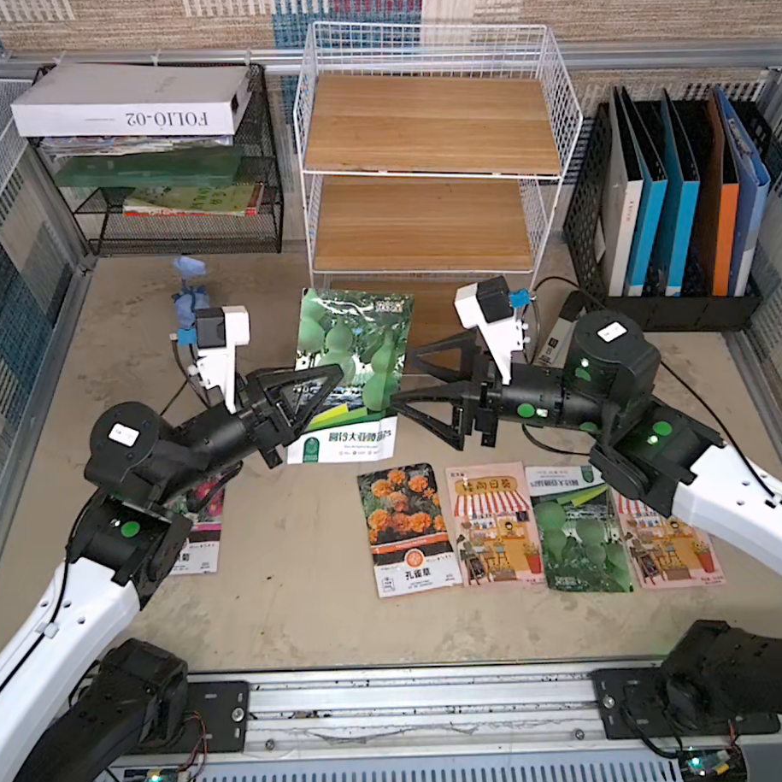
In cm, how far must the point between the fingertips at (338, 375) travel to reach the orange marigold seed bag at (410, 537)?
35.8
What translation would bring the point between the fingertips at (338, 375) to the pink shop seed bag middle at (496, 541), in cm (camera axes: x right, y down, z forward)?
20.3, 25.0, 24.4
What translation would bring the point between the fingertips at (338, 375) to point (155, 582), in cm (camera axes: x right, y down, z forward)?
-15.5, 17.1, -7.3
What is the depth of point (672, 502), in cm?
53.6
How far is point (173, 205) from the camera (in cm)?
99.9
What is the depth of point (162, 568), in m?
0.554
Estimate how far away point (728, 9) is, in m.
0.928
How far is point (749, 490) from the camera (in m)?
0.505
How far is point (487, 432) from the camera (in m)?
0.592
